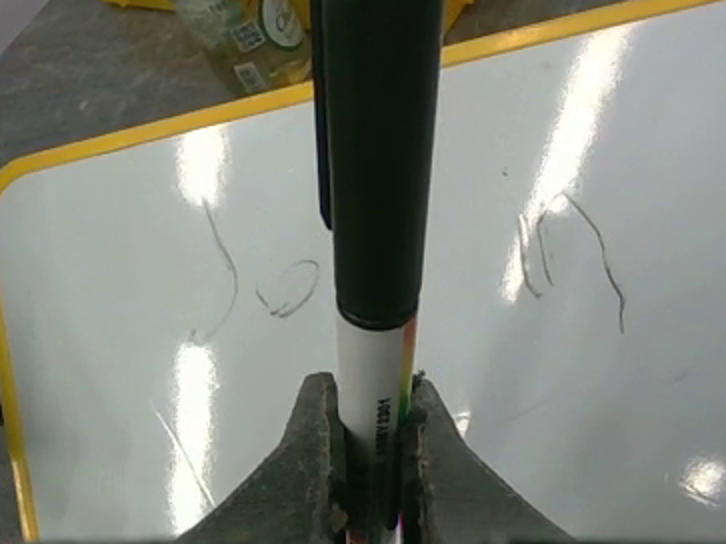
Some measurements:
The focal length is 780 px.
**am i right that the spot at 375,59 is further from camera than the spot at 475,419
Format: JSON**
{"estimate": false}

**the depth at the spot at 621,193? [millimeters] Format: JSON**
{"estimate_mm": 205}

**Check: the spot at 289,361 nearer than 600mm to camera? Format: JSON**
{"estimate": true}

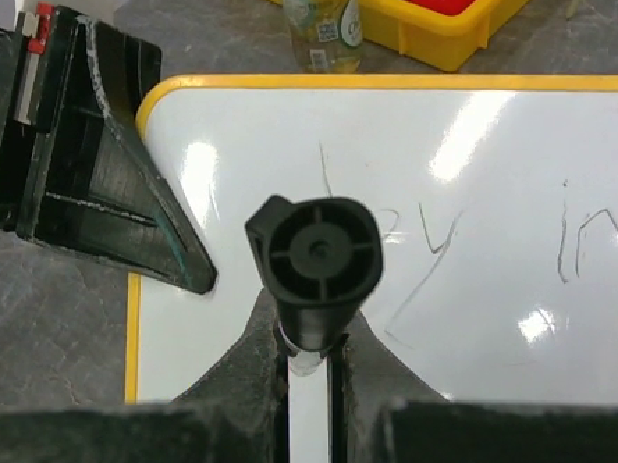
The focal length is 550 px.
**am i right that the spot at 430,295 is further from camera than the spot at 78,394
Format: JSON**
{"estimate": false}

**the depth at the spot at 286,117? [millimeters] Format: JSON**
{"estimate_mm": 229}

**Check: the spot at 461,346 nearer than 400mm to camera? Format: JSON**
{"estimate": true}

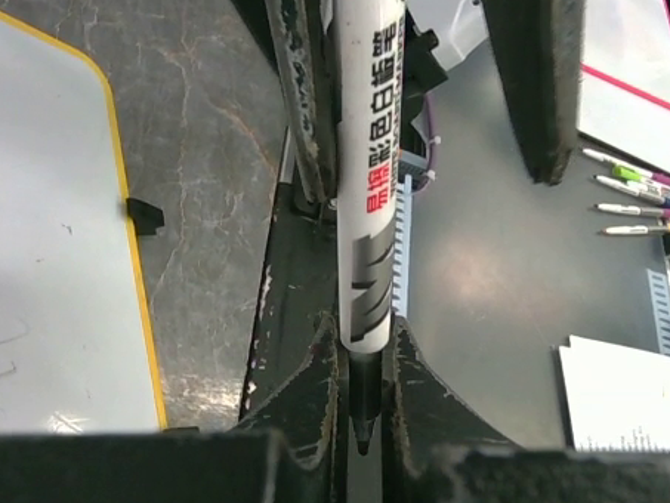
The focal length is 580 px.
**am i right that the spot at 633,151 is further from camera than the spot at 428,142
Format: JSON**
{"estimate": true}

**the depth at the spot at 309,31? [millimeters] Format: JSON**
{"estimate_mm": 88}

**Check: the spot at 558,370 nearer than 700mm to camera? Format: JSON**
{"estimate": true}

